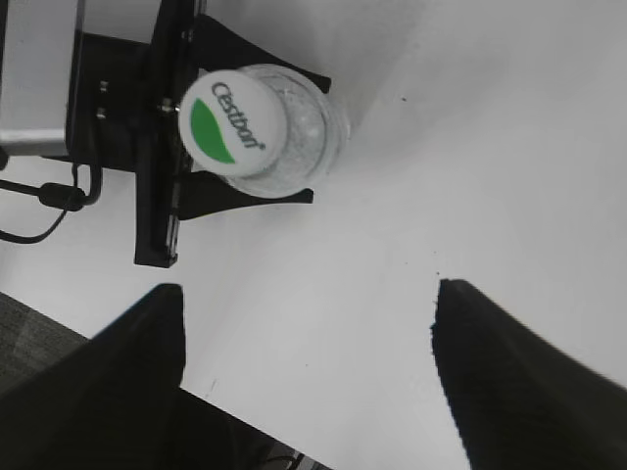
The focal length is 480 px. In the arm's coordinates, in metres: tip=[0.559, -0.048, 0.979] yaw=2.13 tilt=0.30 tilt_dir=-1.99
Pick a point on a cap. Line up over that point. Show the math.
Cap: pixel (233, 121)
Spot straight below the gripper: (358, 202)
Offset right in the picture ≈ -0.027 m
Offset up in the picture ≈ 0.049 m
Picture right, in the arm's axes = (cos(yaw), sin(yaw)) = (cos(2.13), sin(2.13)) = (-0.531, 0.848)
Picture up, in the arm's axes = (-sin(yaw), cos(yaw)) = (-0.848, -0.531)
Move = offset right × picture right + offset up × picture up = -0.027 × (-0.531, 0.848) + 0.049 × (-0.848, -0.531) = (-0.027, -0.049) m
Goal = tip + move = (0.559, -0.048) + (-0.027, -0.049) = (0.532, -0.097) m
Length of the move = √((-0.027)² + (-0.049)²) = 0.056 m
Lined up before moving (within 0.02 m)? 0.056 ≥ 0.02, so no
